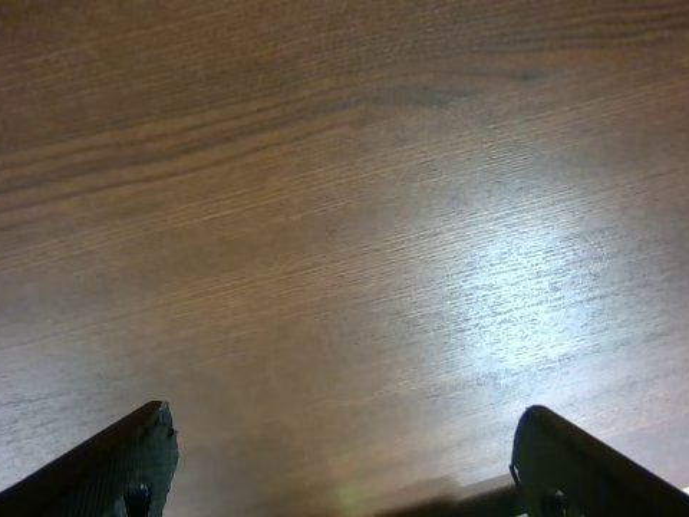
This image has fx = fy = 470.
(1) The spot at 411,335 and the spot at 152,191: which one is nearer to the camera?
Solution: spot at 152,191
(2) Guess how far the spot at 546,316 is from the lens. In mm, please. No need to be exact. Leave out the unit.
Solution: 317
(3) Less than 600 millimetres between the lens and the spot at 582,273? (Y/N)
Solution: Y
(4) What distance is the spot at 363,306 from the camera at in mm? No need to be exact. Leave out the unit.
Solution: 296
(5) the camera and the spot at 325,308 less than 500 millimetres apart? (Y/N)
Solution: Y
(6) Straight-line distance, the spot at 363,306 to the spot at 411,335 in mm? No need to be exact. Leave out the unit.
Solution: 40
